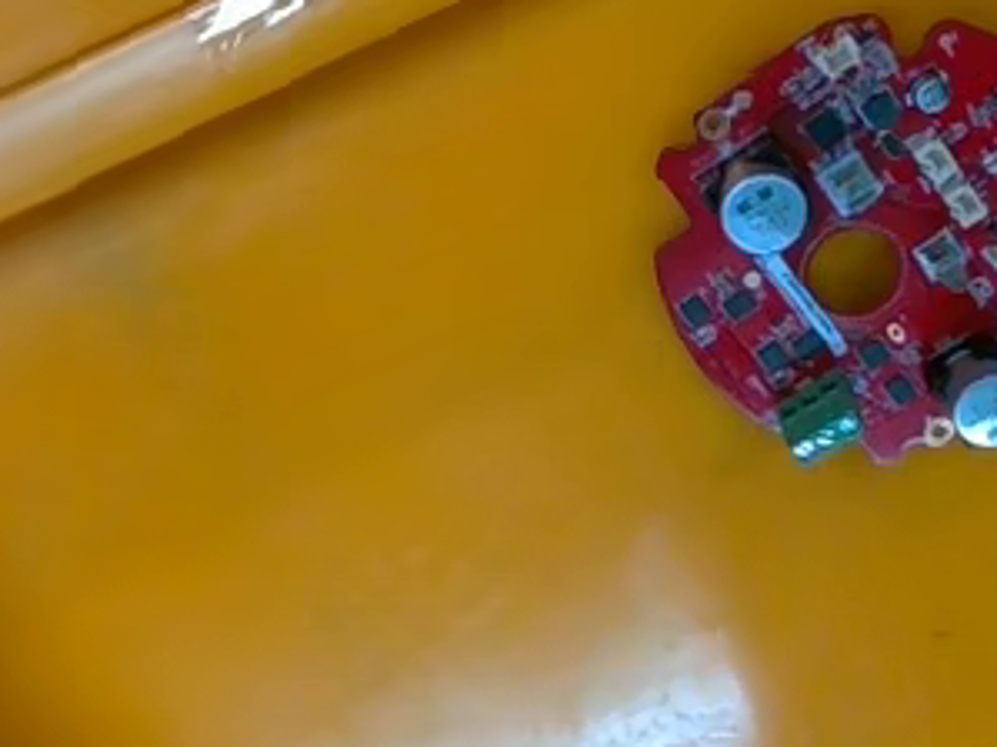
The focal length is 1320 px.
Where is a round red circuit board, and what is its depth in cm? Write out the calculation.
Position in the image: (928, 191)
Opposite edges: (886, 25), (886, 461)
Size in the image = 461 - 25 = 436 px
Physical size: about 9.1 cm
Depth = focal length * physical size / size in the image = 1320 * 9.1 / 436 = 27.6 cm
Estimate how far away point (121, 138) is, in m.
0.18
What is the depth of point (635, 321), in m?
0.27
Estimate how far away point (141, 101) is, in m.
0.18
